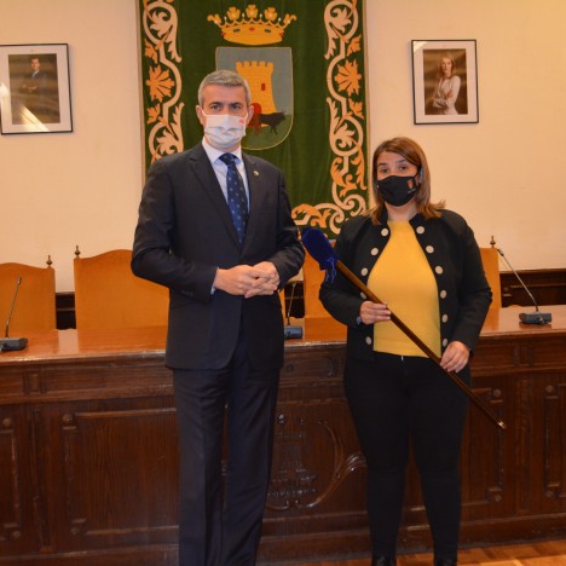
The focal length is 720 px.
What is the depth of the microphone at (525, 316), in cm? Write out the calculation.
Opposite edges: (490, 242), (551, 322)
True size across the view ≈ 39.6 cm
Apparent size = √((551 − 490)² + (322 − 242)²) = 101 px
Distance from the camera = focal length × true size / apparent size = 720 × 39.6 / 101 = 282.3 cm
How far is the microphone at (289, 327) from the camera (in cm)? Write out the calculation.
Opposite edges: (293, 282), (293, 339)
True size across the view ≈ 21.0 cm
Apparent size = 339 − 282 = 57 px
Distance from the camera = focal length × true size / apparent size = 720 × 21.0 / 57 = 265.3 cm
